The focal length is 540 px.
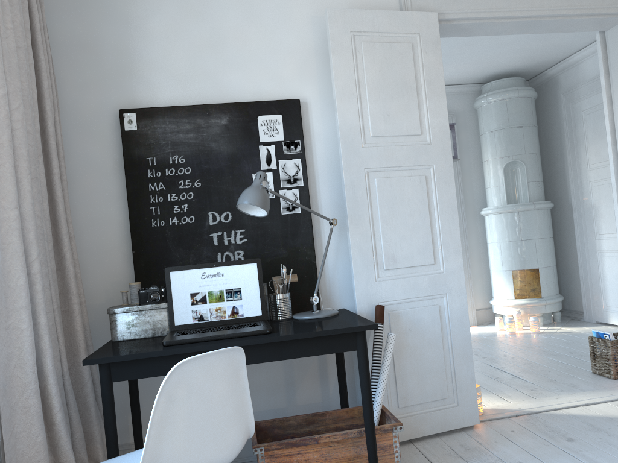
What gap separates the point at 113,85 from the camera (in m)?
2.82

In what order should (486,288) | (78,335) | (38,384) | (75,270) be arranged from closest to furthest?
(38,384) → (78,335) → (75,270) → (486,288)

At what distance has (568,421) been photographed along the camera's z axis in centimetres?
296

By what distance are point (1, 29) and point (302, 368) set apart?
6.85ft

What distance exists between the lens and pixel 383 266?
2862mm

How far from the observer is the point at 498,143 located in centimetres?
588

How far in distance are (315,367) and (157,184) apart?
4.24 ft

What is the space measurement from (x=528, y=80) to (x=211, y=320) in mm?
5425

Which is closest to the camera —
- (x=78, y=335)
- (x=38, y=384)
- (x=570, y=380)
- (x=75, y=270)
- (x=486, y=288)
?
(x=38, y=384)

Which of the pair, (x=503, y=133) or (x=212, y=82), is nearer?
(x=212, y=82)

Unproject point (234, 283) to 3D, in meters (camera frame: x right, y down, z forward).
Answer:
(-0.35, 0.20, 2.51)

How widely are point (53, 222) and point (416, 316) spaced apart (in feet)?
6.17

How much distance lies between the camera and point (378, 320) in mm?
2746

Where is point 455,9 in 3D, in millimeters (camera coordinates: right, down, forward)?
(840, -1333, 3072)

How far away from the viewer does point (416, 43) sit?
298cm

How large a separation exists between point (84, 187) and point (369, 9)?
185 centimetres

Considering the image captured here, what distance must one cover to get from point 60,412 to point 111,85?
1.66 m

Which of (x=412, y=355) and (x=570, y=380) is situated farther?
(x=570, y=380)

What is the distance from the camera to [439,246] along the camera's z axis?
2.96 meters

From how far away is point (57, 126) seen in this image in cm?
263

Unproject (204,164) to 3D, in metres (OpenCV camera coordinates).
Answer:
(-0.55, -0.41, 2.82)

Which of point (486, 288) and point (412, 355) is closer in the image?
point (412, 355)

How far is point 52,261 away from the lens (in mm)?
2358
